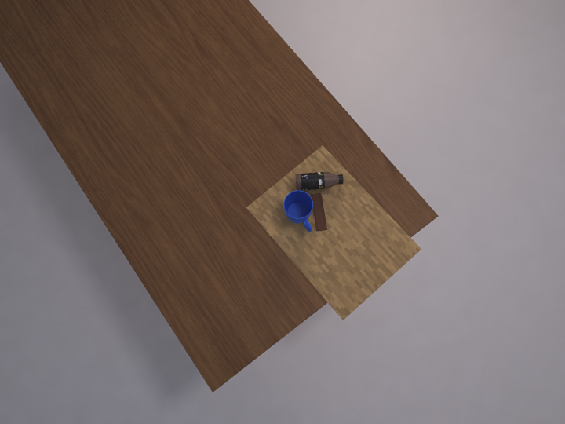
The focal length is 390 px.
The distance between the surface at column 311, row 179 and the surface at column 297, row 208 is 4 inches.
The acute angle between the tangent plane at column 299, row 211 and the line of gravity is 90 deg.
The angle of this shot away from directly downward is 14 deg.
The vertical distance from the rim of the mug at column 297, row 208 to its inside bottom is 4 inches.
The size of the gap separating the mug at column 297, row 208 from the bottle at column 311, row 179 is 1 inch.
